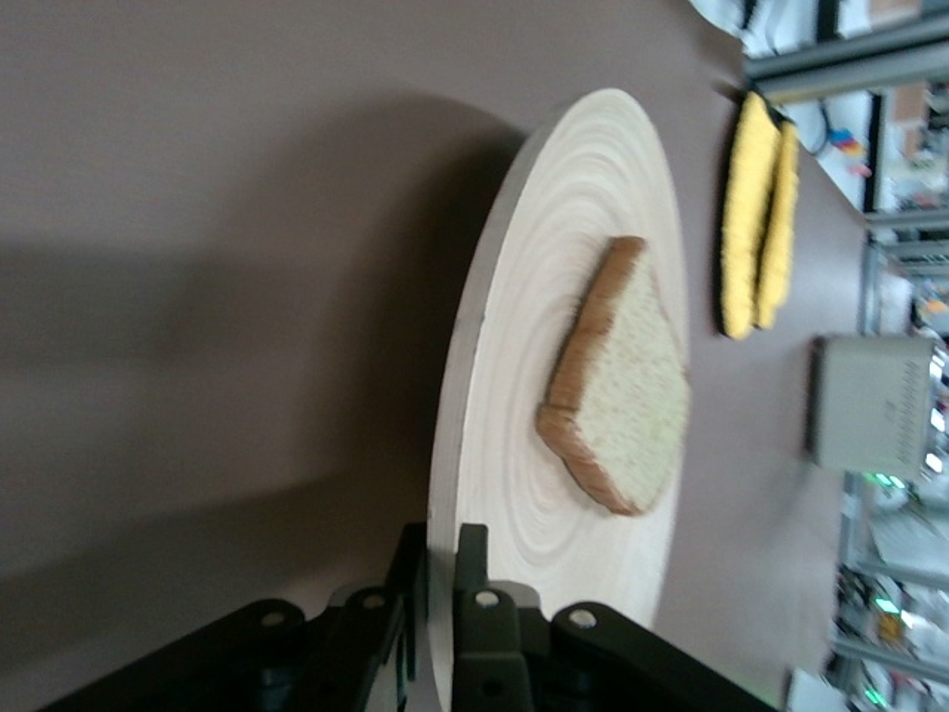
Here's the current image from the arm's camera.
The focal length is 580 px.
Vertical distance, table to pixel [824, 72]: 7.5 cm.
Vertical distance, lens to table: 16.5 cm.
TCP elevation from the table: 5.9 cm.
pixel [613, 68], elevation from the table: 0.0 cm.
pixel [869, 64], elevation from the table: 10.9 cm.
